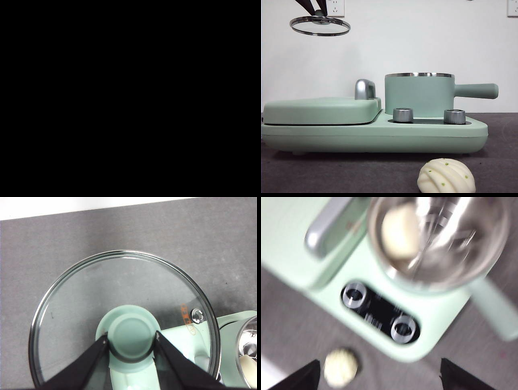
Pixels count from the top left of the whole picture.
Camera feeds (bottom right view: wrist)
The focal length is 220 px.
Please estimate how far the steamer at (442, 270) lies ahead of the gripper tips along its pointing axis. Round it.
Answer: ~17 centimetres
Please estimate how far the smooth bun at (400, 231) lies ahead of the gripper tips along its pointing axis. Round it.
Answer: ~17 centimetres
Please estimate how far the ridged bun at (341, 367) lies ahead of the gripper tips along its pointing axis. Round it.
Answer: ~19 centimetres
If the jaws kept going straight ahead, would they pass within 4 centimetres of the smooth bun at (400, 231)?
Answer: No
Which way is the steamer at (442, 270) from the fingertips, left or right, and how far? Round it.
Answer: Right 8 centimetres
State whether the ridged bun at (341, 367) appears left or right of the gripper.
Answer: Left
